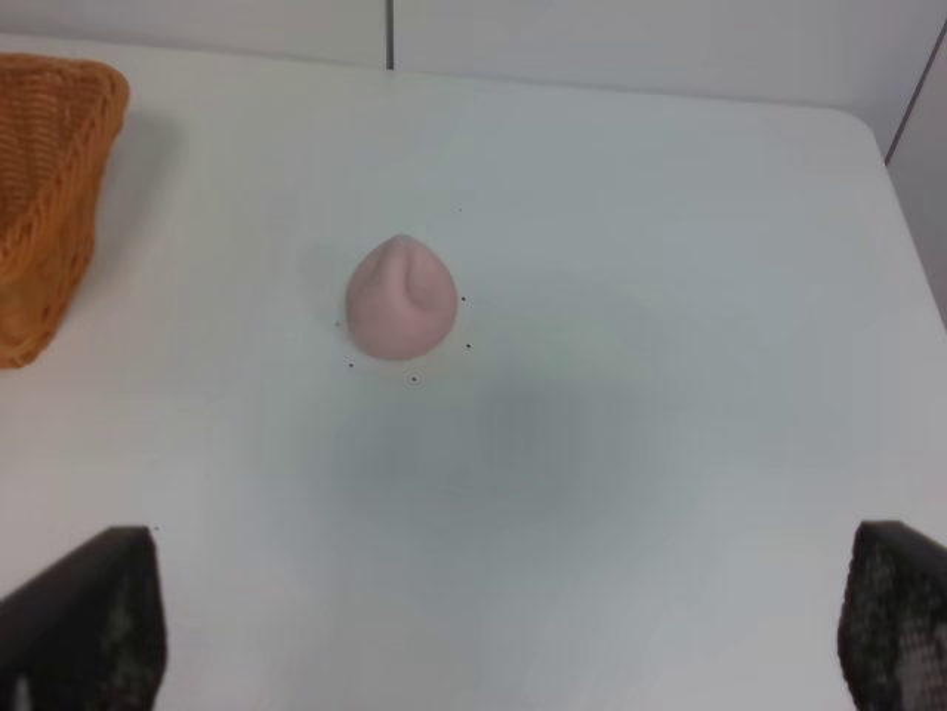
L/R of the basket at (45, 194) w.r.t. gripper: left
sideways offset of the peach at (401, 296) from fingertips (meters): 0.040 left
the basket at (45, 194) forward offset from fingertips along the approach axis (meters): 0.349
